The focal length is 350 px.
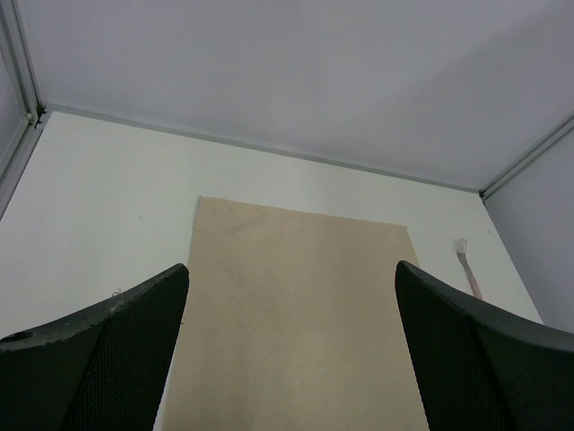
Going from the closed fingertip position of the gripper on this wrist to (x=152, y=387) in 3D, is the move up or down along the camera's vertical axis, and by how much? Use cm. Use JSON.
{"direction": "down", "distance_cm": 3.5}

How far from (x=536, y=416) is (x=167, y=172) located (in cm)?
71.3

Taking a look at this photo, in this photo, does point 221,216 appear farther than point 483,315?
Yes

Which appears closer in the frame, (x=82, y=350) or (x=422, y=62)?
(x=82, y=350)

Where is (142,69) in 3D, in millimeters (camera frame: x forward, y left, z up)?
(676, 290, 286)

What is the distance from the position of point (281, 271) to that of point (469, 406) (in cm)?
57.5

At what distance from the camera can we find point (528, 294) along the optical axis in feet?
2.858

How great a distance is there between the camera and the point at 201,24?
0.618m

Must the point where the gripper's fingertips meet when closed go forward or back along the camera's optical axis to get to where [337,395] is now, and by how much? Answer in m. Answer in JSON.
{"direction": "forward", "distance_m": 0.413}

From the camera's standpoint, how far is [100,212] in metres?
0.605

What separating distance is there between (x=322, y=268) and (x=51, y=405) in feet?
2.085

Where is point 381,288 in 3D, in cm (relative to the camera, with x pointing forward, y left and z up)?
(71.0, -18.1, -14.3)

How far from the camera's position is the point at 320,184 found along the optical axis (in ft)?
2.722

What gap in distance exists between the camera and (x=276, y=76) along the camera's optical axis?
2.355 ft

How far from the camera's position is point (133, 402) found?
97 mm

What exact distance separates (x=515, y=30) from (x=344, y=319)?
2.132 feet

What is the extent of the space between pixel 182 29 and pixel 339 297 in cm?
56.4

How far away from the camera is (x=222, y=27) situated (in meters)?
0.626

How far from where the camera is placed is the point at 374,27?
65.2 cm

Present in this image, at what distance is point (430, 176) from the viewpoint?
1.027 m

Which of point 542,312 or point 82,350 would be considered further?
point 542,312

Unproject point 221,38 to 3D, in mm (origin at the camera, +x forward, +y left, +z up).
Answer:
(641, 128, 329)

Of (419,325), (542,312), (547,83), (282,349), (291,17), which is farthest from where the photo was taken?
(542,312)

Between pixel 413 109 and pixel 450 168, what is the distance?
0.917 feet

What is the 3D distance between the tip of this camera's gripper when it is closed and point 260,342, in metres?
0.460

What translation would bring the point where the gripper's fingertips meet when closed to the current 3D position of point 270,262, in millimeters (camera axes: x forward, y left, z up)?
(508, 39, -65)

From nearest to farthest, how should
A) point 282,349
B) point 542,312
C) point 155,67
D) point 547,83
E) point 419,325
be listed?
point 419,325
point 282,349
point 155,67
point 547,83
point 542,312
